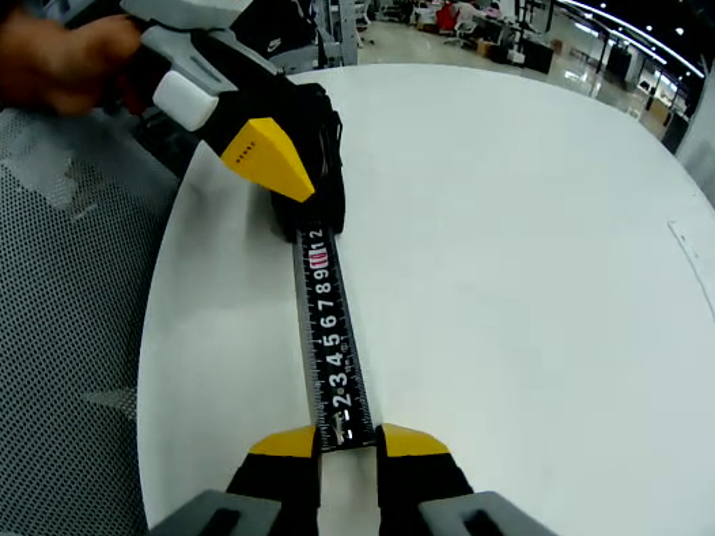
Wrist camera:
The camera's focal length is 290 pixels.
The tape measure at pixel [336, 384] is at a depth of 12 cm.
